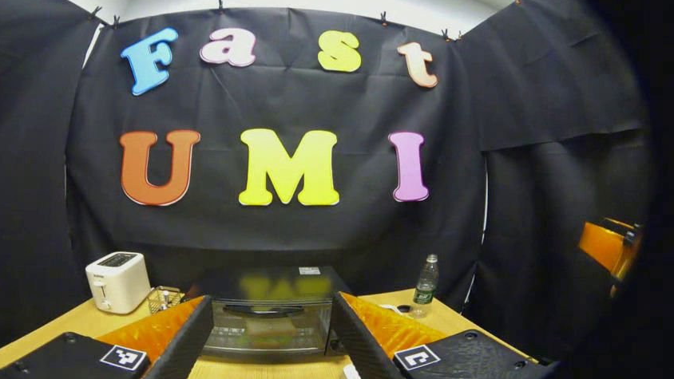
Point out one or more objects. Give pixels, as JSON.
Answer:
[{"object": "small wire basket", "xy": [162, 299]}]

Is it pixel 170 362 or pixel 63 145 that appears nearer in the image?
pixel 170 362

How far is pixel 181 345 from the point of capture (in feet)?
0.241

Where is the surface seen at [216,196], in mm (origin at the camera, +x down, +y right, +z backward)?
(26, -368, -723)

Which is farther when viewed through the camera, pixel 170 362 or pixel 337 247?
pixel 337 247

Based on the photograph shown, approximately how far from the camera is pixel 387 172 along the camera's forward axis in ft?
2.884

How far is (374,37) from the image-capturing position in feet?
2.972

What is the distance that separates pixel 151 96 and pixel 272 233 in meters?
0.697

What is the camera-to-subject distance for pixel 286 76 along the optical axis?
2.669ft

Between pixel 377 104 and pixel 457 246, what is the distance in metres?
0.697

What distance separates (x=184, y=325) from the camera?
0.087m

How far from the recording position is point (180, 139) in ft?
2.271

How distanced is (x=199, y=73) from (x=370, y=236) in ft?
2.911

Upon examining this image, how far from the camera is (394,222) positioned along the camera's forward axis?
2.919ft

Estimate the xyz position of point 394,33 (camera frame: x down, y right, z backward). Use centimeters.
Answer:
(-76.5, 30.3, -91.8)

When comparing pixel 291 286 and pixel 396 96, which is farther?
pixel 396 96

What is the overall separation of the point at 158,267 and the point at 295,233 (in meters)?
0.482

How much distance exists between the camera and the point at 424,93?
0.952 metres
